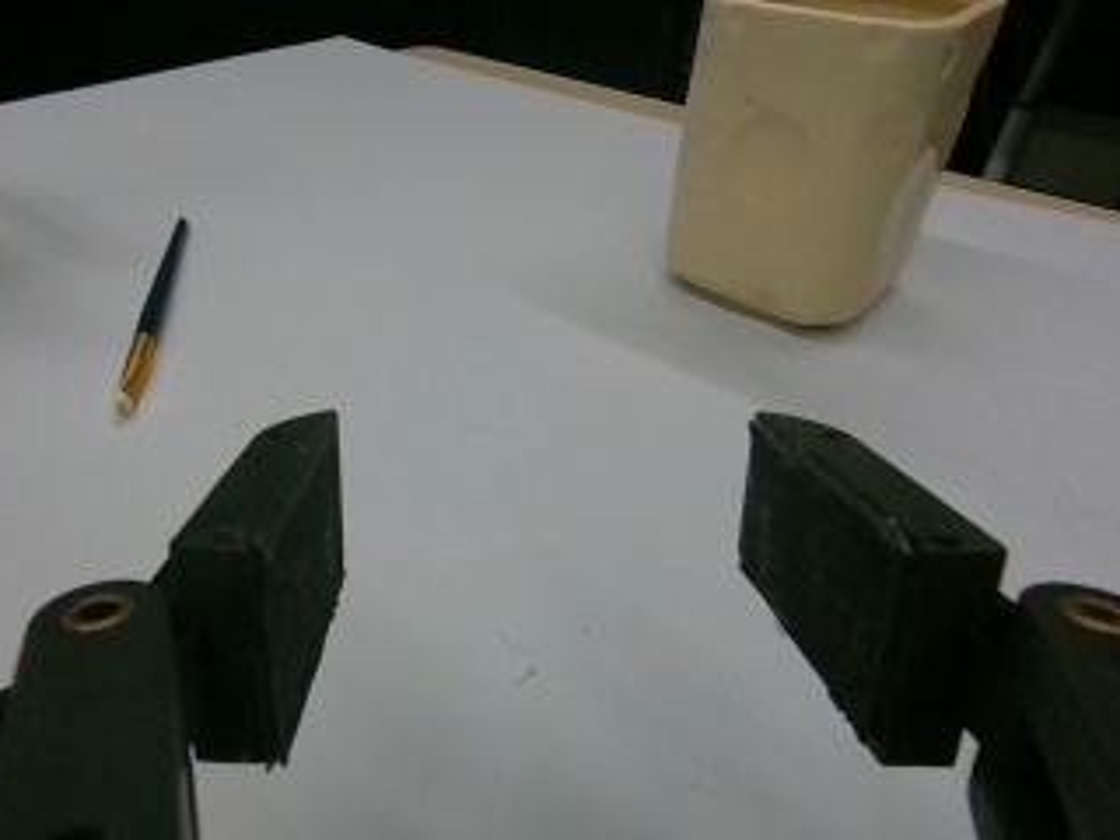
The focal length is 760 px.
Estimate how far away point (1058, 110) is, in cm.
136.6
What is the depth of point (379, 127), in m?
0.480
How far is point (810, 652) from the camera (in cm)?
8.8
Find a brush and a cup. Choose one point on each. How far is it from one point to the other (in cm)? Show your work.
Brush: pixel (152, 316), depth ≈ 28.9 cm
Cup: pixel (827, 155), depth ≈ 24.8 cm
Gap in the image plane ≈ 24.3 cm
Depth gap = 28.9 - 24.8 = 4.1 cm
Distance = sqrt(gap in the image plane^2 + depth gap^2) = sqrt(24.3^2 + 4.1^2) = 24.6 cm
